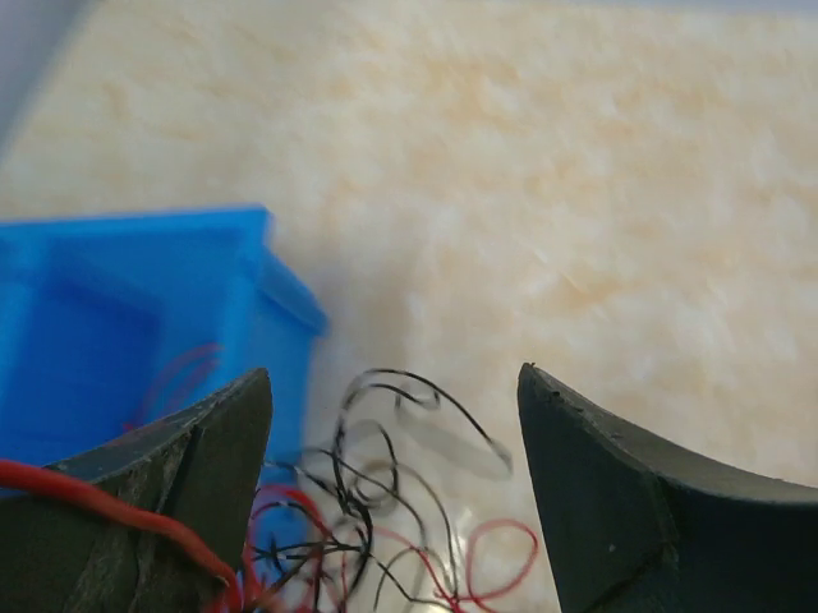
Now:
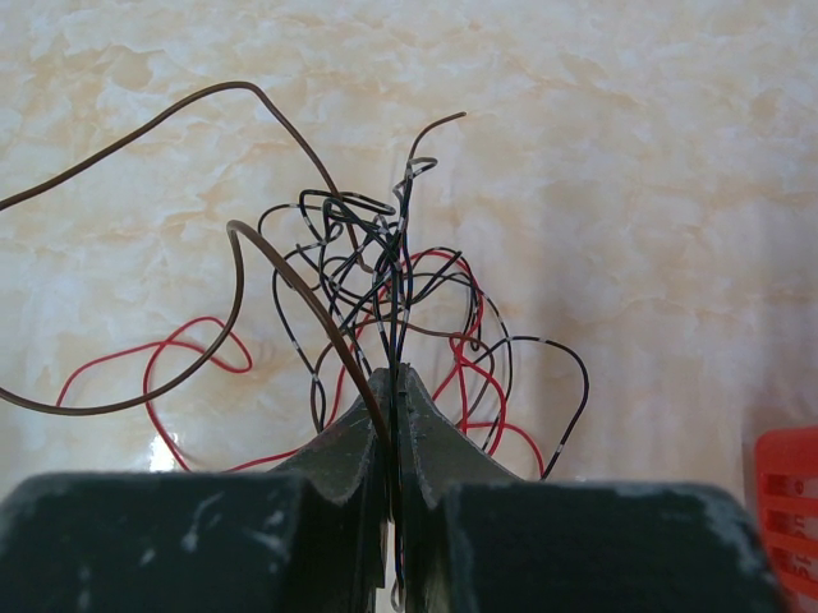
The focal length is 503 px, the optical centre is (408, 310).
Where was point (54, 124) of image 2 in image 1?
[444, 107]
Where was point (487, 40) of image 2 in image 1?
[800, 71]
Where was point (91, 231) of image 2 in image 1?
[467, 181]
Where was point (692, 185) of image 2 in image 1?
out of view
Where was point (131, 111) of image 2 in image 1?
[501, 103]
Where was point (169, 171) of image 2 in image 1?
[529, 146]
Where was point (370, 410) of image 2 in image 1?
on the gripper
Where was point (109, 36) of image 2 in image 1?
[487, 52]
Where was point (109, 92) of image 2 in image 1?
[485, 89]
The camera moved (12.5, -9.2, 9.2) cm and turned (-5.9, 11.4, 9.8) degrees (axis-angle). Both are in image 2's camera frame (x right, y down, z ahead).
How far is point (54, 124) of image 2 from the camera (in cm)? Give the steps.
Same point in image 1: (444, 107)
Lens distortion: small
Without the rotation = (444, 107) rotated by (5.9, -11.4, -9.8) degrees = (301, 46)
Shift in x = 301 − 54 = 247 px
Pixels from centre = 301 − 408 = -107 px
Depth = (focal length × move right − pixels from centre × move ahead) ÷ shift = (503 × 12.5 − (-107) × 9.2) ÷ 247 = (6287.5 − (-984.4)) ÷ 247 = 7271.9 ÷ 247 = 29.4 cm
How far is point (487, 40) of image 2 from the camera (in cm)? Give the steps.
Same point in image 1: (800, 71)
Lens distortion: small
Without the rotation = (800, 71) rotated by (5.9, -11.4, -9.8) degrees = (631, -16)
Shift in x = 631 − 487 = 144 px
Pixels from centre = 631 − 408 = 223 px
Depth = (focal length × move right − pixels from centre × move ahead) ÷ shift = (503 × 12.5 − 223 × 9.2) ÷ 144 = (6287.5 − 2051.6) ÷ 144 = 4235.9 ÷ 144 = 29.4 cm
